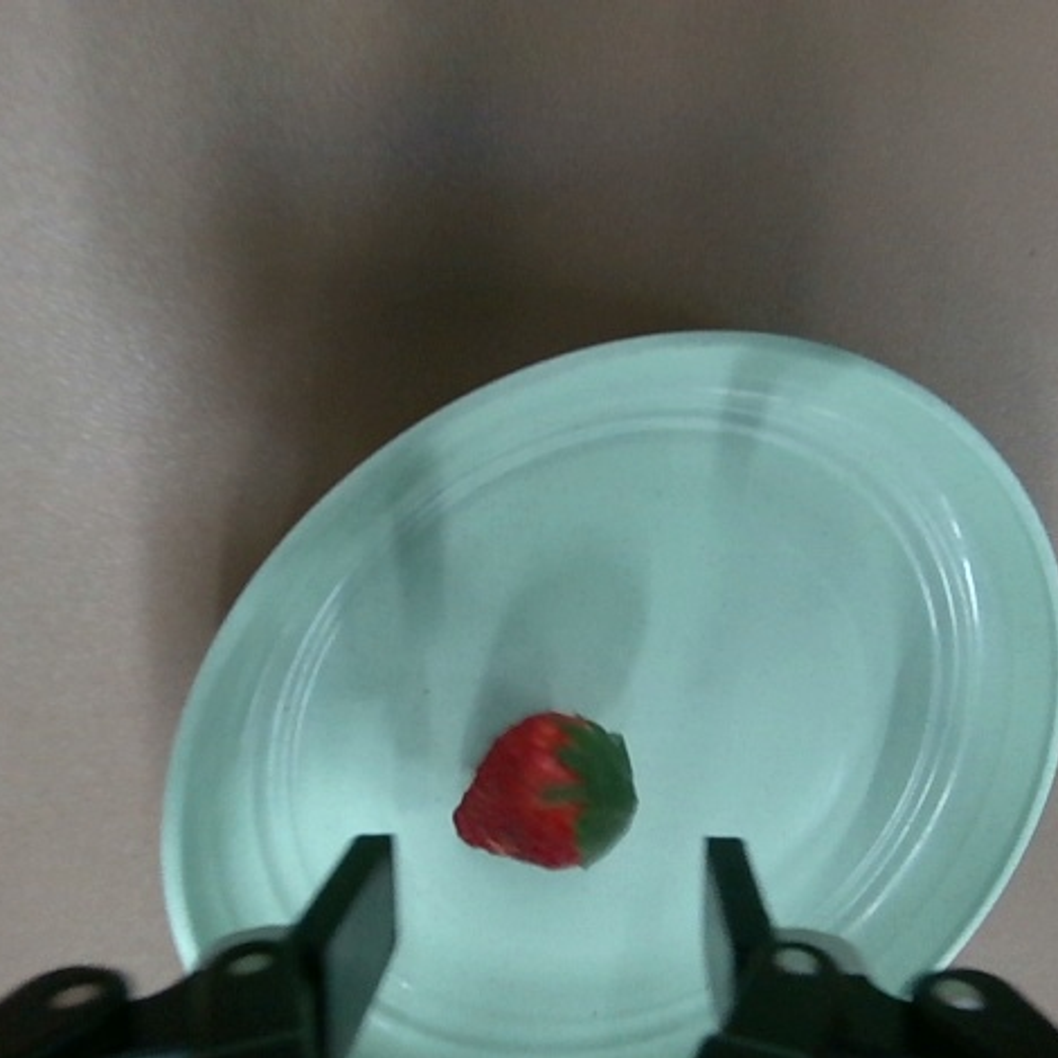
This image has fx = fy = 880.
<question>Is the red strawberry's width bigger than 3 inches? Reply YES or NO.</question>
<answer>NO</answer>
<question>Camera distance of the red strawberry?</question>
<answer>6.8 inches</answer>
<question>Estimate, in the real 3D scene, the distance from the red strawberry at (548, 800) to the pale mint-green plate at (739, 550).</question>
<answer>2.7 inches</answer>
